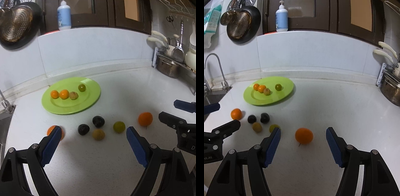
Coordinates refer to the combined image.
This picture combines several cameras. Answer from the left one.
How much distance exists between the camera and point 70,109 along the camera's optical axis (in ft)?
0.837

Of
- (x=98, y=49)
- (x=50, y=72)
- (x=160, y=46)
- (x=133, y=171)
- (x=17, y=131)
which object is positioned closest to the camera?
(x=133, y=171)

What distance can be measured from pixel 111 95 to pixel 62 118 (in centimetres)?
18.0

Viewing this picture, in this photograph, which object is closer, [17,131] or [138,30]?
[17,131]

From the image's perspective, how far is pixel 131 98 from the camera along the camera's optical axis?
0.314m

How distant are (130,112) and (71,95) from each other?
7.55 inches

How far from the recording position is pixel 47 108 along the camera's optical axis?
25.1cm

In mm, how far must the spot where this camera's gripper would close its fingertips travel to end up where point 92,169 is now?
99

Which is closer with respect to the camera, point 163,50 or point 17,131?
point 17,131

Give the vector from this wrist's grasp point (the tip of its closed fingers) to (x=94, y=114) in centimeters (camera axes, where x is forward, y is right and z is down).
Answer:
(12.9, -0.2, 0.7)

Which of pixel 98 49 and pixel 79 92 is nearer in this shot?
pixel 79 92

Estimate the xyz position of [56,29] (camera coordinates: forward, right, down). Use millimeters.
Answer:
(318, -193, -333)

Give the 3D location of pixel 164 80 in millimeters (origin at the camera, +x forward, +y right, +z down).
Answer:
(438, 396, -107)

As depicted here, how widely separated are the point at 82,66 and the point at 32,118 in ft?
1.060

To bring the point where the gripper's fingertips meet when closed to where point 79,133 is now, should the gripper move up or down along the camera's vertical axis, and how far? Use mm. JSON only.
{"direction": "down", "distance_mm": 38}

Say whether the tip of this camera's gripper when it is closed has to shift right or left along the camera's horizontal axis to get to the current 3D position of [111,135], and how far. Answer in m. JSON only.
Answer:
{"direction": "right", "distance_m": 0.038}

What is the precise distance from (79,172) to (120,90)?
0.303 meters

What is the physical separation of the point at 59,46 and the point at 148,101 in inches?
16.52

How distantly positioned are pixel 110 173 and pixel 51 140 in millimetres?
138

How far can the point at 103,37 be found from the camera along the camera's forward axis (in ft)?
1.250

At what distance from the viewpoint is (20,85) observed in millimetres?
333

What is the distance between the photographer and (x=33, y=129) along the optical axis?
8.35 inches

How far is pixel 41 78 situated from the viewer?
14.58 inches

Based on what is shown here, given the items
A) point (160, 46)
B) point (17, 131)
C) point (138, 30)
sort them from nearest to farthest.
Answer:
point (17, 131)
point (138, 30)
point (160, 46)

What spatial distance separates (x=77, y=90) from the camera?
1.139 feet

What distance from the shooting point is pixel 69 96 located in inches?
12.45

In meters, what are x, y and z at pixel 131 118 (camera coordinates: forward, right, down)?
(0.241, 0.093, 0.057)
